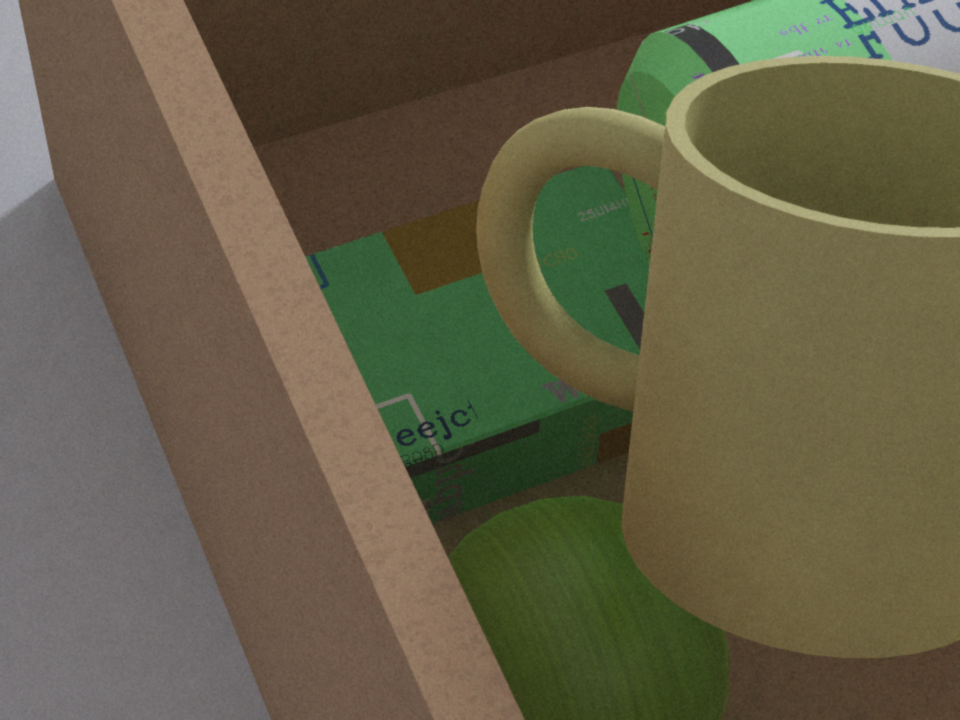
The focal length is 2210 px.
If I'm looking through this camera, how far away is the spot at (x=442, y=376)? Use m. Format: JSON
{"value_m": 0.504}

Am I right that the spot at (x=734, y=639) is closer to the camera than the mug at pixel (x=775, y=344), or not? Format: JSON
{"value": false}

how much further back is the spot at (x=728, y=3) compared to the spot at (x=883, y=47)
Use m. Format: JSON
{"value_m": 0.208}

From this vantage point, how far off is the spot at (x=118, y=255)? Use m. Format: JSON
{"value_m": 0.491}

If I'm looking through this camera, how far away is the spot at (x=76, y=236)? Use m. Format: JSON
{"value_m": 0.567}

